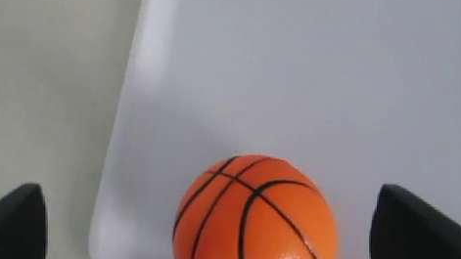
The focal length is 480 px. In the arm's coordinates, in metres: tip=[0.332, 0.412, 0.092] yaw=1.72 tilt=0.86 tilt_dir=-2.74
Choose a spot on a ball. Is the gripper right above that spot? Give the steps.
Ball: pixel (254, 240)
Going straight down, the gripper lands at: (237, 240)
Error right in the image: about 0.005 m
Error up in the image: about -0.001 m
Image right, in the arm's axes = (cos(yaw), sin(yaw)) = (cos(1.72), sin(1.72)) = (-0.149, 0.989)
Image up, in the arm's axes = (-sin(yaw), cos(yaw)) = (-0.989, -0.149)
Move = error right * image right + error up * image up = 0.005 * (-0.149, 0.989) + (-0.001) * (-0.989, -0.149) = (0.000, 0.005) m
New position = tip + move = (0.332, 0.412) + (0.000, 0.005) = (0.332, 0.417) m
Length of the move = sqrt(0.000^2 + 0.005^2) = 0.005 m
Lined up (within 0.02 m)? 0.005 < 0.02, so yes
